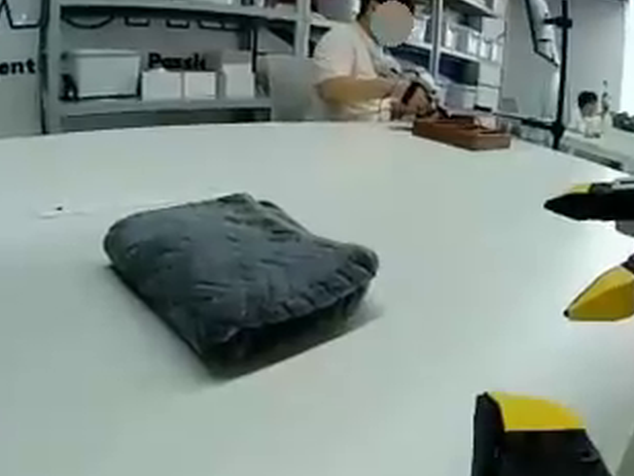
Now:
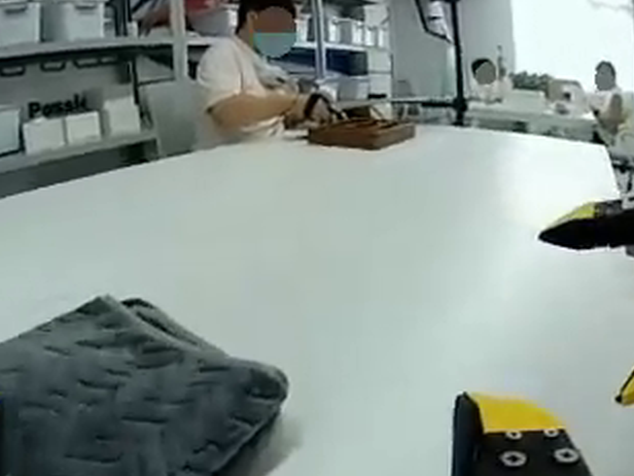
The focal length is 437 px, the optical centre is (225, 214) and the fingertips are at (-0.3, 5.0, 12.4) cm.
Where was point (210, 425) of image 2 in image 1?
[322, 273]
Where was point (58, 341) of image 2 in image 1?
[206, 213]
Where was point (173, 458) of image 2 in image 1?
[295, 286]
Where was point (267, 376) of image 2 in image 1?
[366, 254]
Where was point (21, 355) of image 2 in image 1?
[177, 216]
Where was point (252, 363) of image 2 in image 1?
[355, 246]
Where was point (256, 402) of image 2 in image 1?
[356, 268]
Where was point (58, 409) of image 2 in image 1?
[210, 245]
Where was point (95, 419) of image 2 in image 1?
[237, 257]
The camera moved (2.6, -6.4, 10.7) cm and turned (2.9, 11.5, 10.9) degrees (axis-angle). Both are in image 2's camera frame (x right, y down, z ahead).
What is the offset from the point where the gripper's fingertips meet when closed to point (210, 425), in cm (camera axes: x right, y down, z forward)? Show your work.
Same point in image 1: (322, 273)
Lens distortion: too large to triangulate
Depth ≈ 22.5 cm
Right of the camera ≈ -0.8 cm
Down from the camera ≈ 11.8 cm
Offset = (right, down, depth) − fingertips = (-0.8, 11.8, 22.5) − (-0.3, 5.0, 12.4) = (-0.5, 6.8, 10.1) cm
Would closing now pinch that exact spot? no
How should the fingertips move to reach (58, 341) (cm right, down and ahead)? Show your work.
Same point in image 1: (206, 213)
Lens distortion: too large to triangulate
Depth ≈ 30.2 cm
Right of the camera ≈ -12.5 cm
Down from the camera ≈ 9.5 cm
Offset = (right, down, depth) − fingertips = (-12.5, 9.5, 30.2) − (-0.3, 5.0, 12.4) = (-12.2, 4.5, 17.8) cm
Would closing now pinch that exact spot? no
